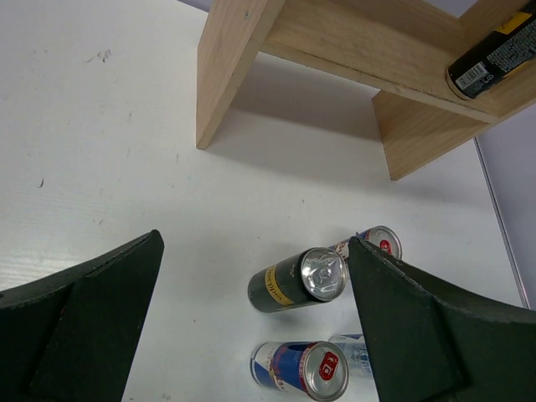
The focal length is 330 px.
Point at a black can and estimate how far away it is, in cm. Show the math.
Location: (508, 46)
Opposite edges: (487, 36), (513, 70)
Apparent size = √((513 − 487)² + (70 − 36)²) = 43 px
Physical size ≈ 5.1 cm
Distance = focal length × physical size / apparent size = 330 × 5.1 / 43 = 39.1 cm
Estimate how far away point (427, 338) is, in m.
0.077
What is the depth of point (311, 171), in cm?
56.4
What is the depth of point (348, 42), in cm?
37.1
